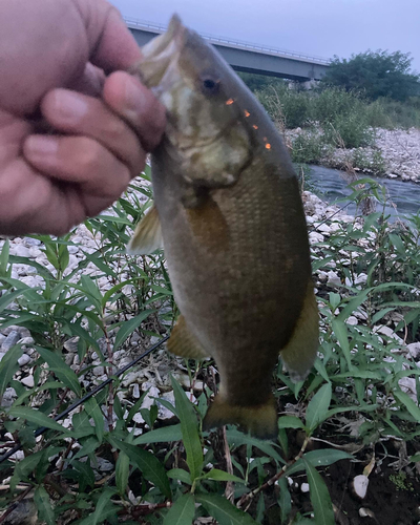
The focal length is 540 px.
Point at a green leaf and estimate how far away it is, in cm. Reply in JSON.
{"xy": [189, 431], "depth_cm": 46.3}
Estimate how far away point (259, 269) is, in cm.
42.4
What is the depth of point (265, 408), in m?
0.46
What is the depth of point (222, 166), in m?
0.43
